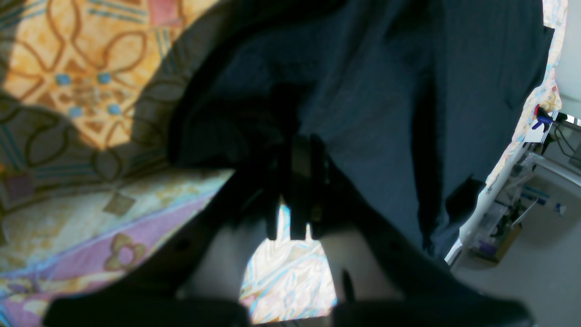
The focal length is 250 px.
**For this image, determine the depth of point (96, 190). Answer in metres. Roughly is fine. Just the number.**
0.08

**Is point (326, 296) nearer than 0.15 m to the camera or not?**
No

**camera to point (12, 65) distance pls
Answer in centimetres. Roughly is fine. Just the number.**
6

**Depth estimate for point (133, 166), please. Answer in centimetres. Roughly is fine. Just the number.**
9

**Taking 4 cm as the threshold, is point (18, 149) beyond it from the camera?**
Yes

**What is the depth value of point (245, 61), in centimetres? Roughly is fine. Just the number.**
9

